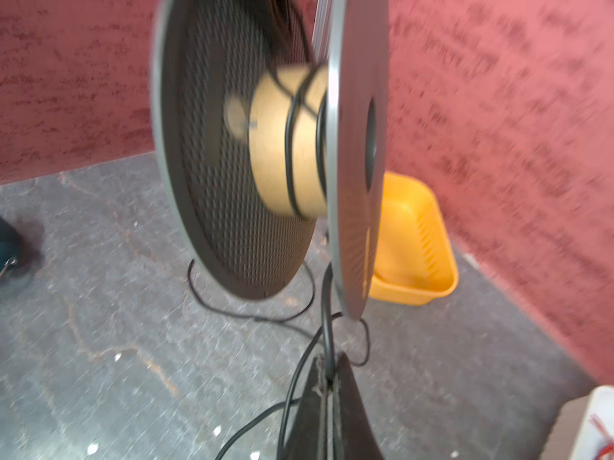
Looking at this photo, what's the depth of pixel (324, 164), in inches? 5.1 inches.
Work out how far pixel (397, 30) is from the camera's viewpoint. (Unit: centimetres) 48.2 centimetres.
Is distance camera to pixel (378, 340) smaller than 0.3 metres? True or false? False.
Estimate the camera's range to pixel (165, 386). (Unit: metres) 0.315 metres.
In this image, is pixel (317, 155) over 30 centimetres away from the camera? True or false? False.
